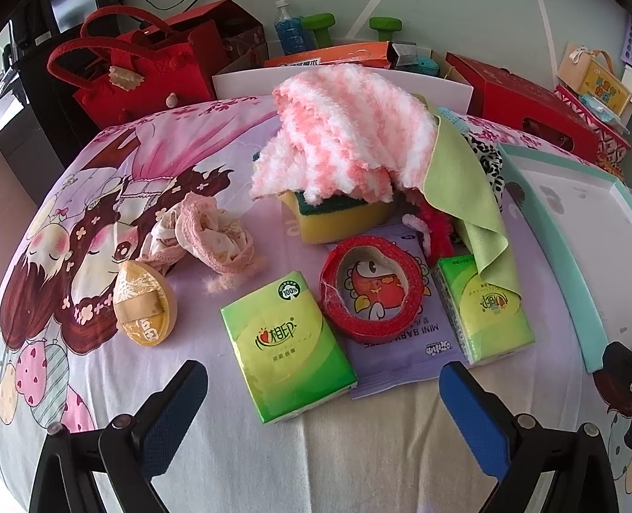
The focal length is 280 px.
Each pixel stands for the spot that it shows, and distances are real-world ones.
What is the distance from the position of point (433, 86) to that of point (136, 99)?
493 mm

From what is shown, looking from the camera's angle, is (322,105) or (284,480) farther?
(322,105)

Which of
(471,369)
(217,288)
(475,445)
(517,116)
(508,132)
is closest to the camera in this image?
(475,445)

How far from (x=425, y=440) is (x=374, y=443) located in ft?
0.087

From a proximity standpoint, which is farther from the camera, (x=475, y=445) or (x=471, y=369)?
(x=471, y=369)

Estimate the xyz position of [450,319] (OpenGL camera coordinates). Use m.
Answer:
(0.071, -0.032, -0.131)

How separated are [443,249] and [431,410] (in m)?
0.093

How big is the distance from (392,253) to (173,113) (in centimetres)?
40.0

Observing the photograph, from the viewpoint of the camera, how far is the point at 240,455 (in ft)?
0.346

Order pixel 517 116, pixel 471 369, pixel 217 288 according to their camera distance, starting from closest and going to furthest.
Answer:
1. pixel 471 369
2. pixel 217 288
3. pixel 517 116

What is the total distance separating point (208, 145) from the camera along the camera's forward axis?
0.267 metres

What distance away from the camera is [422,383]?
123mm

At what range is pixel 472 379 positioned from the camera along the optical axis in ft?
0.266

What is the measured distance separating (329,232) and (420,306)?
0.224ft

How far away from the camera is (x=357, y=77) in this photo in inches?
6.27

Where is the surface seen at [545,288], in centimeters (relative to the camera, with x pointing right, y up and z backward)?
(17.1, -1.9, -15.1)

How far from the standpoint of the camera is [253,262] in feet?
0.519

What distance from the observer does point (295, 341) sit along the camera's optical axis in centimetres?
11.8

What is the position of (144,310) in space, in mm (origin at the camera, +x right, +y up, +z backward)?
(-96, -28, -129)

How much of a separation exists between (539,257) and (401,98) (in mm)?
162

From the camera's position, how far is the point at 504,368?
0.403ft

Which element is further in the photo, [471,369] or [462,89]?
[462,89]

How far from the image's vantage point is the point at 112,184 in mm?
239
